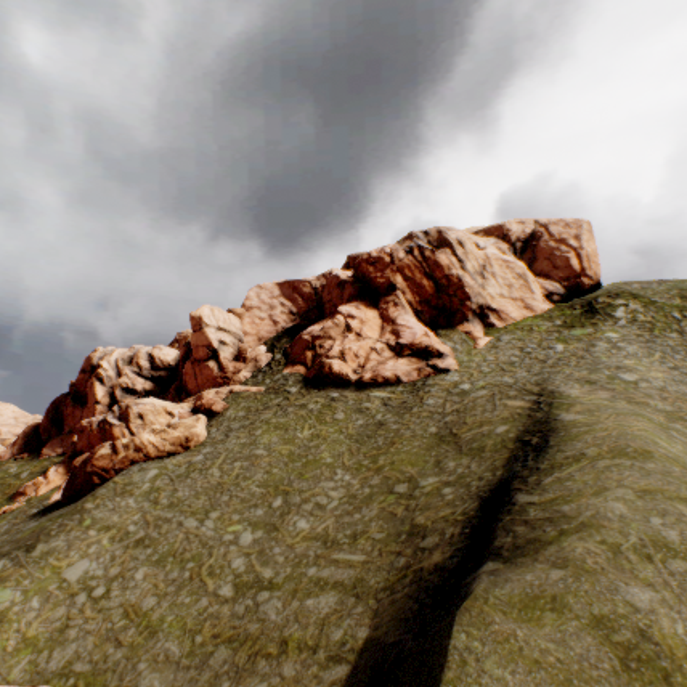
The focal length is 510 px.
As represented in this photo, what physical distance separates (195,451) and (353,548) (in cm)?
1736

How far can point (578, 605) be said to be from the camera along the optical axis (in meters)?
11.6

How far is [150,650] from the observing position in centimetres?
1904

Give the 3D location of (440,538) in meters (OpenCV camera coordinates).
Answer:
(3.84, 7.91, 20.28)

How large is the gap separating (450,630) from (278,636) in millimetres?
9797

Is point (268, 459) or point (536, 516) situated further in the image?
point (268, 459)

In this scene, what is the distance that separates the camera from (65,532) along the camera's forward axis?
1066 inches

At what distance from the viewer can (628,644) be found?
35.4ft

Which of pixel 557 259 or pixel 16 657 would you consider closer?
pixel 16 657

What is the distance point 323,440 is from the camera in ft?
114

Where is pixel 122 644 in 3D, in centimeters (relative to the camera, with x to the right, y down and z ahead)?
(-940, 1282, 1972)

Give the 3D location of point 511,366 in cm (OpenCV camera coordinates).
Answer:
(1254, 203, 4048)

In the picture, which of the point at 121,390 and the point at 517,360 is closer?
the point at 517,360

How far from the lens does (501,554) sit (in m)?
15.2

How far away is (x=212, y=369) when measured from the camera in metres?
50.5

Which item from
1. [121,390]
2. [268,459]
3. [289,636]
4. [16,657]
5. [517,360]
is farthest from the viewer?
[121,390]

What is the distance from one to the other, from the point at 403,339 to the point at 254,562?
25.7 metres

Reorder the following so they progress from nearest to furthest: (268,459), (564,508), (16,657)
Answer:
(564,508)
(16,657)
(268,459)

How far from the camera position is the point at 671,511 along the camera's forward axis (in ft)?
50.2

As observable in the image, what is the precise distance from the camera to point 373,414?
37605 millimetres

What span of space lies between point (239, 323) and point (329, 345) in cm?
1399

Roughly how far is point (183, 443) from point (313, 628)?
2135 cm

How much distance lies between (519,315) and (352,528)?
33.0 m
